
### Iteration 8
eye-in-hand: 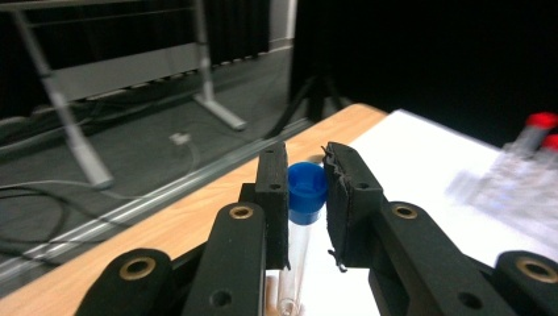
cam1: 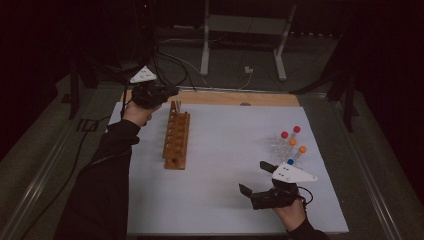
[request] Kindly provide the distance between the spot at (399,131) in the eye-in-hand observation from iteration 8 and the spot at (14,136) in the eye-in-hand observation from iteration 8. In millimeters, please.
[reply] 1877

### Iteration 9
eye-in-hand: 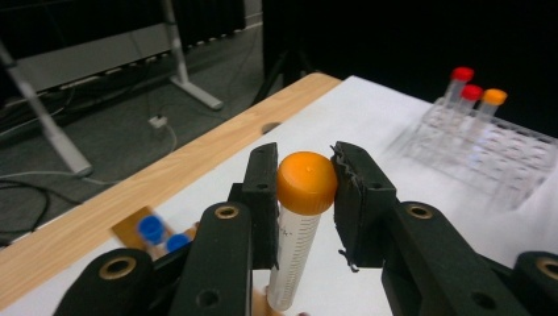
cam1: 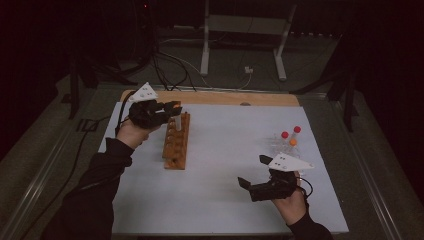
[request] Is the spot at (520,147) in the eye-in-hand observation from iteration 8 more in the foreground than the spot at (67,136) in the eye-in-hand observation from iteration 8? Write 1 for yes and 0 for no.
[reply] 1
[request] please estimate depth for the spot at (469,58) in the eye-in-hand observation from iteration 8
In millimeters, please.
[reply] 938
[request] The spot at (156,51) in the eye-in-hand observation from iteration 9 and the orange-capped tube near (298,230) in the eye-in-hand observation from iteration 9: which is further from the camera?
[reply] spot at (156,51) in the eye-in-hand observation from iteration 9
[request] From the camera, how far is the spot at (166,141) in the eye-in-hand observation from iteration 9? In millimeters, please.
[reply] 1442
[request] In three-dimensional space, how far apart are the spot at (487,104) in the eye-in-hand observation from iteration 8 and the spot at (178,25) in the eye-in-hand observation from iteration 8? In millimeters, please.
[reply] 1754
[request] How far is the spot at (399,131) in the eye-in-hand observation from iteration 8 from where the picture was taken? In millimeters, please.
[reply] 547
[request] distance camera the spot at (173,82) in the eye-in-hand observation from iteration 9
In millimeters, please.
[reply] 1844
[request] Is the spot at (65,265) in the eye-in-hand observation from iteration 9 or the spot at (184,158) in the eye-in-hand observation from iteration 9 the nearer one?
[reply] spot at (65,265) in the eye-in-hand observation from iteration 9
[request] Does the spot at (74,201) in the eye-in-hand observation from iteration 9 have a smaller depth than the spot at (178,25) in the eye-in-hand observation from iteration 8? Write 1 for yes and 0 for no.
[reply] 1
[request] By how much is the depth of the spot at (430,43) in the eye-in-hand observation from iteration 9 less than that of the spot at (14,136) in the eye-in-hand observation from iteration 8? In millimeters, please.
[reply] 513
